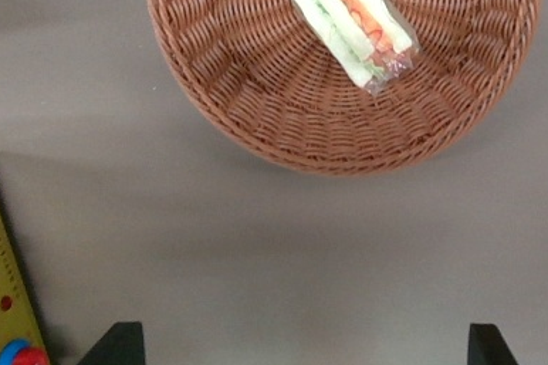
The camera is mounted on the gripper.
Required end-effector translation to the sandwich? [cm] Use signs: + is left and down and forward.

[-0.5, -12.0, +23.0]

